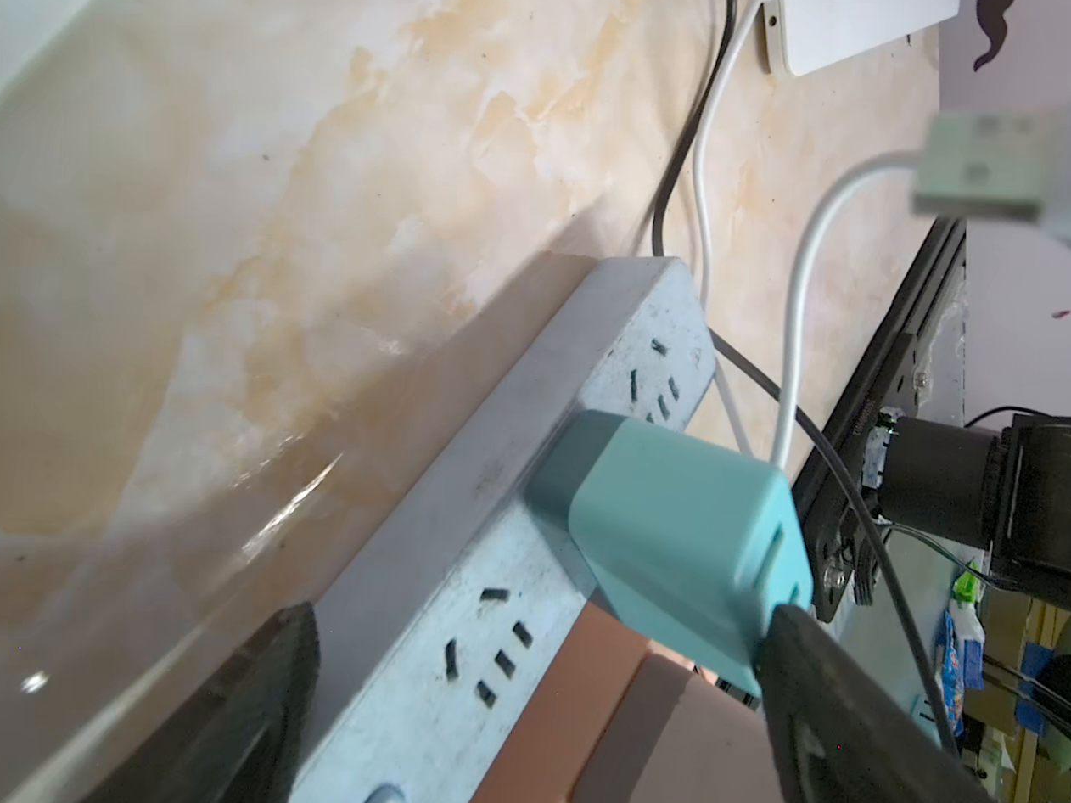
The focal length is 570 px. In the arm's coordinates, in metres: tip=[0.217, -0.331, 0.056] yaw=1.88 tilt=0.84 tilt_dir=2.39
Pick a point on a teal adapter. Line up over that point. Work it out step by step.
Teal adapter: at (670, 538)
Going straight down, the gripper lands at: (454, 600)
Error right in the picture ≈ 0.024 m
Error up in the picture ≈ 0.015 m
Picture right, in the arm's axes = (cos(yaw), sin(yaw)) = (cos(1.88), sin(1.88)) = (-0.304, 0.953)
Picture up, in the arm's axes = (-sin(yaw), cos(yaw)) = (-0.953, -0.304)
Move = error right × picture right + error up × picture up = 0.024 × (-0.304, 0.953) + 0.015 × (-0.953, -0.304) = (-0.022, 0.018) m
New position = tip + move = (0.217, -0.331) + (-0.022, 0.018) = (0.195, -0.313) m
Length of the move = √((-0.022)² + 0.018²) = 0.028 m
Lined up before moving (within 0.02 m)? 0.028 ≥ 0.02, so no
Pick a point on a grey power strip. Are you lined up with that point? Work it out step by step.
Grey power strip: at (483, 538)
Going straight down, the gripper lands at: (454, 600)
Error right in the picture ≈ 0.007 m
Error up in the picture ≈ 0.009 m
Picture right, in the arm's axes = (cos(yaw), sin(yaw)) = (cos(1.88), sin(1.88)) = (-0.304, 0.953)
Picture up, in the arm's axes = (-sin(yaw), cos(yaw)) = (-0.953, -0.304)
Move = error right × picture right + error up × picture up = 0.007 × (-0.304, 0.953) + 0.009 × (-0.953, -0.304) = (-0.011, 0.004) m
New position = tip + move = (0.217, -0.331) + (-0.011, 0.004) = (0.206, -0.327) m
Length of the move = √((-0.011)² + 0.004²) = 0.012 m
Lined up (within 0.02 m)? 0.012 < 0.02, so yes
